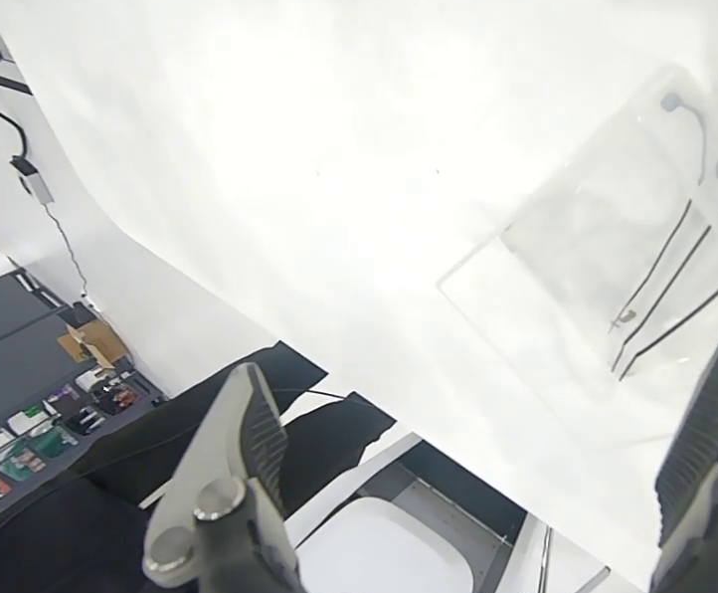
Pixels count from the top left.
From where the picture was taken, the point at [498, 432] is about 265 mm away.
From where the picture was taken, the point at [180, 103] is about 299 mm away.
From where the picture was taken, the point at [582, 147] is about 137 mm away.
From where the picture was taken, the point at [339, 424] is about 1014 mm away.
From where the picture was taken, the point at [490, 499] is about 637 mm away.
From where the picture was taken, the point at [546, 358] is about 201 mm away.
